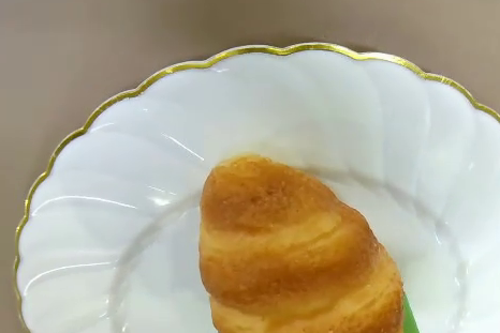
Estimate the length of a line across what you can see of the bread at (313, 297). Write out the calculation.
Real size ≈ 5.7 cm
Edge pixels: (213, 324), (400, 275)
Apparent size = √((400 − 213)² + (324 − 275)²) = 193 px
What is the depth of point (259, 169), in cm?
10.3
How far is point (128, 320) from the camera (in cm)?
14.0
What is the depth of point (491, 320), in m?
0.153
